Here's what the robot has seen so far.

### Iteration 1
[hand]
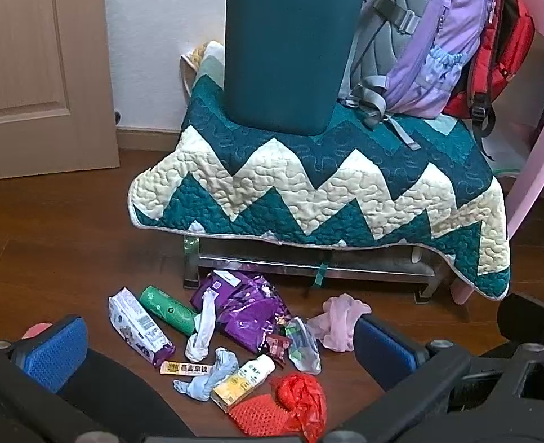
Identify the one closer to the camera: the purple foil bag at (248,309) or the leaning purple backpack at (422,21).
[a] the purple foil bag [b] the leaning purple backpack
b
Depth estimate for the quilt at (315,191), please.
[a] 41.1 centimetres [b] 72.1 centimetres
b
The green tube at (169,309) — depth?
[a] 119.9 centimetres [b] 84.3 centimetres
b

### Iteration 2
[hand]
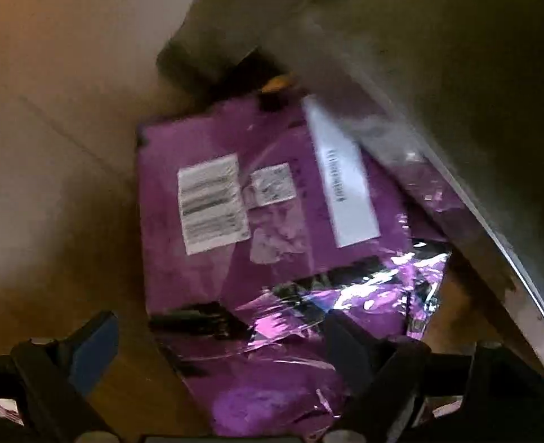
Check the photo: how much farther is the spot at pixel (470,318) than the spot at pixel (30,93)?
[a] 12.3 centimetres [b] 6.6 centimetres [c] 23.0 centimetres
a
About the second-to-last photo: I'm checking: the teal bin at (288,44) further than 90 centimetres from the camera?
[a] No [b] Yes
a

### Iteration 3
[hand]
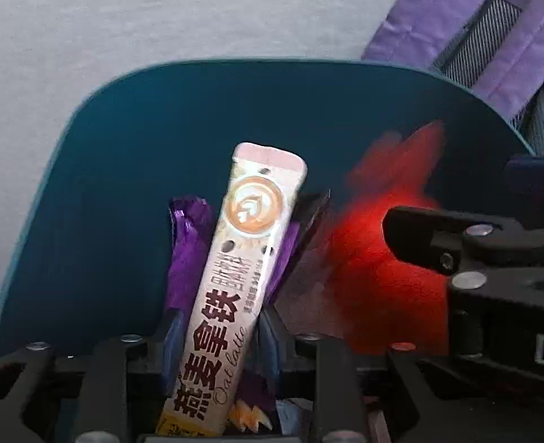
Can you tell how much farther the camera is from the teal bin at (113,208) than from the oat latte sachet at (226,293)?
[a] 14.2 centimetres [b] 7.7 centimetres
b
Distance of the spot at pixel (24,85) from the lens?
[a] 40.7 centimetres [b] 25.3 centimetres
a
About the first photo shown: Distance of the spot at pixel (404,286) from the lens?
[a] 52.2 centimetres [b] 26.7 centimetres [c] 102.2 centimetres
c
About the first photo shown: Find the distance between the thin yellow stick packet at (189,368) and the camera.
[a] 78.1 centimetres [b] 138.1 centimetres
a
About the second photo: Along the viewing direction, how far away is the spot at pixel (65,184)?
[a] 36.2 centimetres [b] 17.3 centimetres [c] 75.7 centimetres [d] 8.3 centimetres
b
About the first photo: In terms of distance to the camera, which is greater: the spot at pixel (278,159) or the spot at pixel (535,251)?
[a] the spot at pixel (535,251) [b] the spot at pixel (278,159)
a
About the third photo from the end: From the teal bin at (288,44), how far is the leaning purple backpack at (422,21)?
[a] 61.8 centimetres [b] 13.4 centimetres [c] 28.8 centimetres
c
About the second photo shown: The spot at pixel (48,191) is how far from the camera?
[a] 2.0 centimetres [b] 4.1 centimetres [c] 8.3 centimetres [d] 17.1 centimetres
d
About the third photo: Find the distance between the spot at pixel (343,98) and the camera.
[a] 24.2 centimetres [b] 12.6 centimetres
a
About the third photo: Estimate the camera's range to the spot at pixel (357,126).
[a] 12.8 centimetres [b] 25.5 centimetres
b
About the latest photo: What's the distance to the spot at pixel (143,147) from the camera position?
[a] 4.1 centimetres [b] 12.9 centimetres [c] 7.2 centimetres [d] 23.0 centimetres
d
